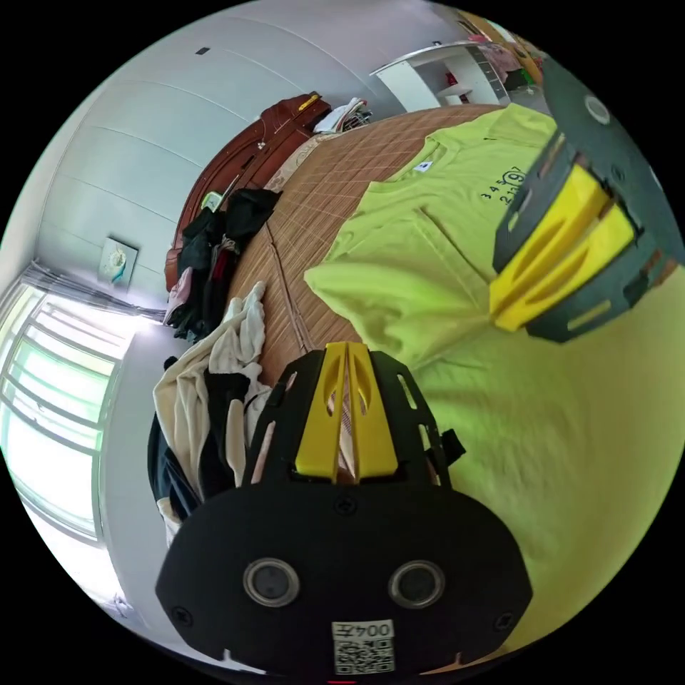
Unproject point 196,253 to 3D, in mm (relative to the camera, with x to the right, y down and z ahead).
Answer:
(-865, -574, 907)

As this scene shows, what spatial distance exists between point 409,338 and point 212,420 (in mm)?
326

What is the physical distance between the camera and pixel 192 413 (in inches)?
10.96

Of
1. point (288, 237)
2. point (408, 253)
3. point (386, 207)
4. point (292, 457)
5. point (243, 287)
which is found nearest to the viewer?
point (292, 457)

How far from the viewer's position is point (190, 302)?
798 mm

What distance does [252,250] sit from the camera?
821 mm

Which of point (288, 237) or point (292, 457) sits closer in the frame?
point (292, 457)

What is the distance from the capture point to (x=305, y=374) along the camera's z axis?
0.10 meters

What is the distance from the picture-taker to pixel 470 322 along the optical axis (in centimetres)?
15.4

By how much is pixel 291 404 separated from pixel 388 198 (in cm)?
36.2

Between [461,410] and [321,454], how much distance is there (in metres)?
0.13

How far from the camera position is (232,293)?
2.717 ft

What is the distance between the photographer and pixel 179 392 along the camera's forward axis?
29.5cm

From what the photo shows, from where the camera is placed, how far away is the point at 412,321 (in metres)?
0.19

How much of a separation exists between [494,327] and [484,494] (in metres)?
0.14

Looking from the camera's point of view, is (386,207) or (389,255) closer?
(389,255)

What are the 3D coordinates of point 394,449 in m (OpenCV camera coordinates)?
(0.018, 0.035, 0.066)

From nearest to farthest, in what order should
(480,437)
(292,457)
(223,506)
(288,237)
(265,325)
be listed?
(223,506) → (292,457) → (480,437) → (265,325) → (288,237)

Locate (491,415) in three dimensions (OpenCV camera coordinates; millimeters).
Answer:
(113, 49, 126)

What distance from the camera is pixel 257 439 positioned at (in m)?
0.07

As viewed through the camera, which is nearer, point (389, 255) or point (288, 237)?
point (389, 255)

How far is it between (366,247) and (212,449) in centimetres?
38.5

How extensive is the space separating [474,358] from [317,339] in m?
0.21
